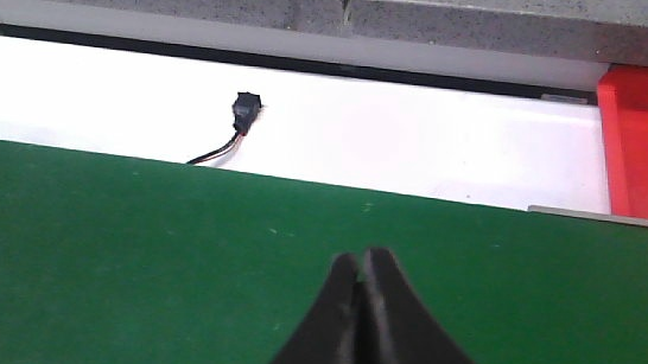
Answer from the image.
For alignment with the small black plug at (246, 109), the direction of travel is left.
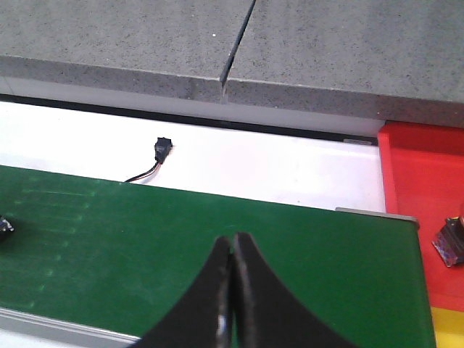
For alignment with the small black plug at (163, 145), the direction of travel is left.
